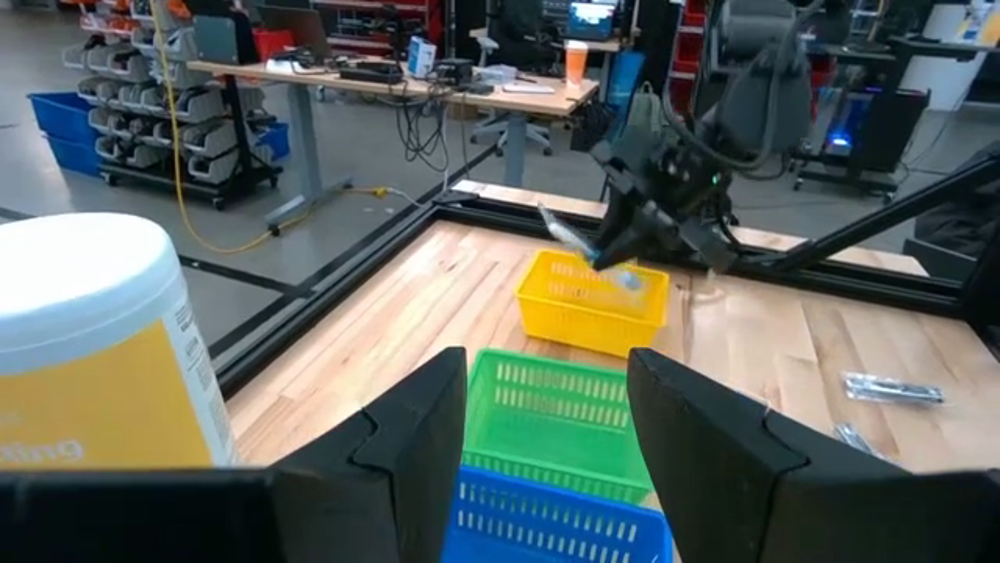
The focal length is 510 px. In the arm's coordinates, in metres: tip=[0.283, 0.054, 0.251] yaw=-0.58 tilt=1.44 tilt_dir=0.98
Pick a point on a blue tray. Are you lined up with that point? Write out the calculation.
Blue tray: pixel (522, 521)
Going straight down, the gripper lands: below the picture
Offset right in the picture: about 0.018 m
Offset up in the picture: about 0.137 m
Picture right, in the arm's axes = (cos(yaw), sin(yaw)) = (cos(-0.58), sin(-0.58)) = (0.836, -0.548)
Picture up, in the arm's axes = (-sin(yaw), cos(yaw)) = (0.548, 0.836)
Move = offset right * picture right + offset up * picture up = 0.018 * (0.836, -0.548) + 0.137 * (0.548, 0.836) = (0.090, 0.105) m
Target = tip + move = (0.283, 0.054) + (0.090, 0.105) = (0.373, 0.159) m
Length of the move = sqrt(0.090^2 + 0.105^2) = 0.138 m
Lined up (within 0.02 m)? 0.138 >= 0.02, so no
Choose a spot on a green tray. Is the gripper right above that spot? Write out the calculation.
Green tray: pixel (550, 430)
Going straight down, the gripper lands: below the picture
Offset right in the picture: about 0.046 m
Offset up in the picture: about 0.243 m
Picture right, in the arm's axes = (cos(yaw), sin(yaw)) = (cos(-0.58), sin(-0.58)) = (0.836, -0.548)
Picture up, in the arm's axes = (-sin(yaw), cos(yaw)) = (0.548, 0.836)
Move = offset right * picture right + offset up * picture up = 0.046 * (0.836, -0.548) + 0.243 * (0.548, 0.836) = (0.172, 0.178) m
Target = tip + move = (0.283, 0.054) + (0.172, 0.178) = (0.455, 0.232) m
Length of the move = sqrt(0.172^2 + 0.178^2) = 0.248 m
Lined up (within 0.02 m)? 0.248 >= 0.02, so no
